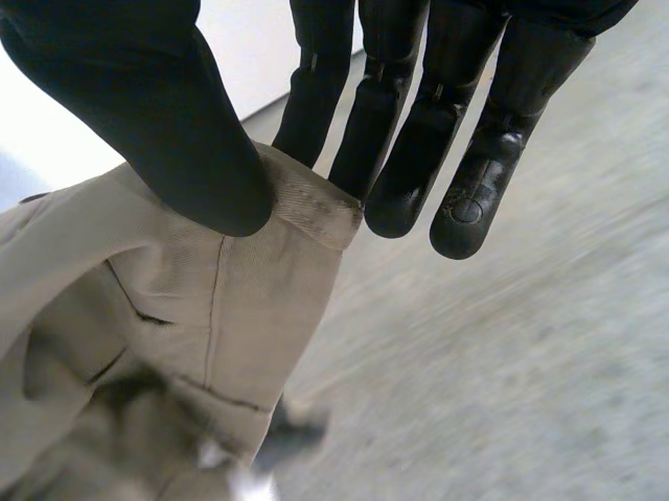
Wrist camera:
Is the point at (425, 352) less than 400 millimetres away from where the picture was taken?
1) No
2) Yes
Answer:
1
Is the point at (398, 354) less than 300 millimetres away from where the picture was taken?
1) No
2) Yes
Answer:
1
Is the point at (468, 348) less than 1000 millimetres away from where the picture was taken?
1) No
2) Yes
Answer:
2
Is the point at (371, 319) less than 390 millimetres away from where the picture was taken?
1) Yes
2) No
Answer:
2
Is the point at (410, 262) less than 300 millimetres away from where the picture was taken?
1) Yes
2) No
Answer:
2
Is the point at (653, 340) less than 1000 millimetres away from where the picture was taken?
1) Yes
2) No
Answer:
1
